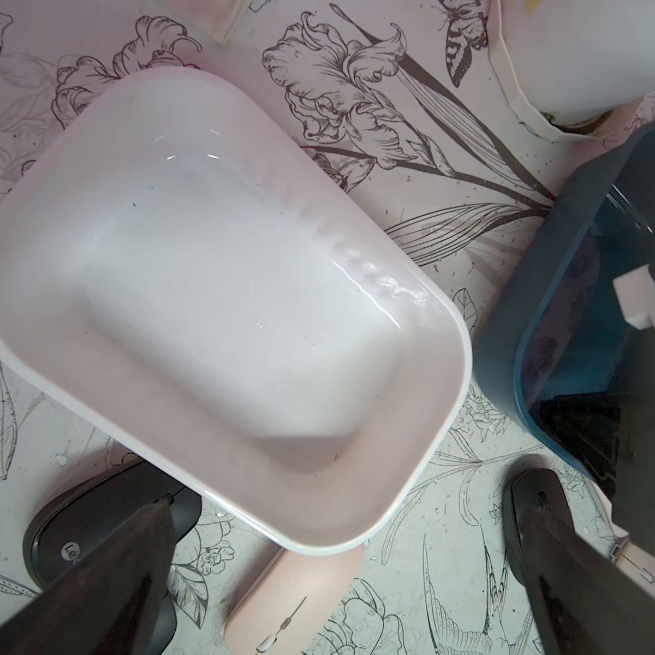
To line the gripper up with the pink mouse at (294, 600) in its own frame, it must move 180mm down.
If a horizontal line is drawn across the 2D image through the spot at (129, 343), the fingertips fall below it.
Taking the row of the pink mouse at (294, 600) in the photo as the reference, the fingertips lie above it.
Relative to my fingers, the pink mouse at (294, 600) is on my left.
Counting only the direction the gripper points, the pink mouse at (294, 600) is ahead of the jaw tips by 79mm.
